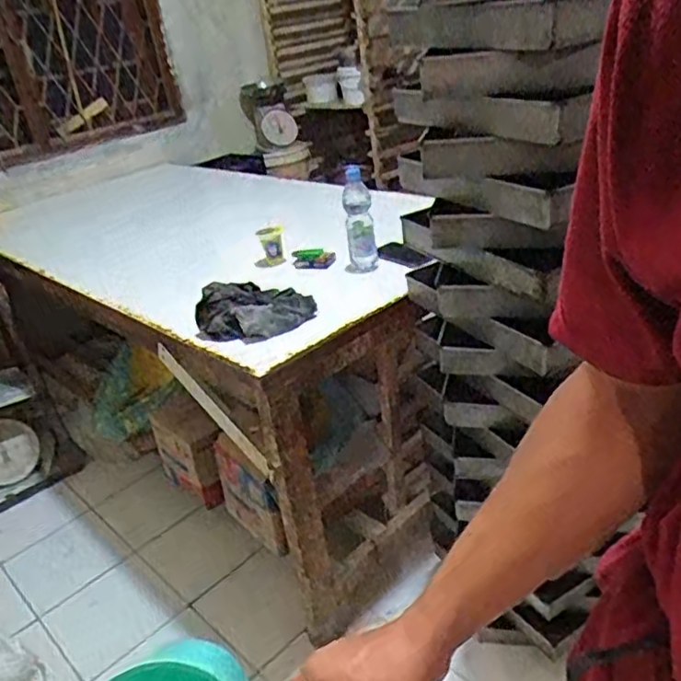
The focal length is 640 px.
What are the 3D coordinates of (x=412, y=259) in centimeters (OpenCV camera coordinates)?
(15.3, -17.1, 136.7)

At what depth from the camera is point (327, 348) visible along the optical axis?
1.24 metres

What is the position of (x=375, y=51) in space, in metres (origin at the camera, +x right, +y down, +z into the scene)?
(0.139, -1.134, 2.534)

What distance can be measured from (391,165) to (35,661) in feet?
7.17

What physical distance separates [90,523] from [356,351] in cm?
127.7

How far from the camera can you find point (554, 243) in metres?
0.94

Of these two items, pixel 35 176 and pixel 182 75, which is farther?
pixel 182 75

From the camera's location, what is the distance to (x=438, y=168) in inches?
42.20

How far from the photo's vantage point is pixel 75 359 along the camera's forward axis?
2235 millimetres

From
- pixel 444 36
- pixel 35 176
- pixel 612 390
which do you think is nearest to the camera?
pixel 612 390

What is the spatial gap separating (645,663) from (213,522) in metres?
1.72

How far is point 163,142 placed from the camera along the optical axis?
248.2 centimetres

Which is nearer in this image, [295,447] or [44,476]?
[295,447]

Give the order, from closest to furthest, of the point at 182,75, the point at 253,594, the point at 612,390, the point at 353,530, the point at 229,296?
the point at 612,390
the point at 229,296
the point at 353,530
the point at 253,594
the point at 182,75

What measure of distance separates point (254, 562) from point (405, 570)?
1.442 feet

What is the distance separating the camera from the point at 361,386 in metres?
1.58

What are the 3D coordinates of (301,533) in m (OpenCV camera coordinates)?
(-0.081, 0.399, 1.334)

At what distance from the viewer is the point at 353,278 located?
1.46 m

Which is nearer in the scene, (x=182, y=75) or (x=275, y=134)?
(x=182, y=75)

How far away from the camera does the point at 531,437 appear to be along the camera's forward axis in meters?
0.47

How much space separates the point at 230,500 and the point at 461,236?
0.85 m

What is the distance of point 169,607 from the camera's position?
1736 mm

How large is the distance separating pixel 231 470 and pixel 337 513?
0.27 metres
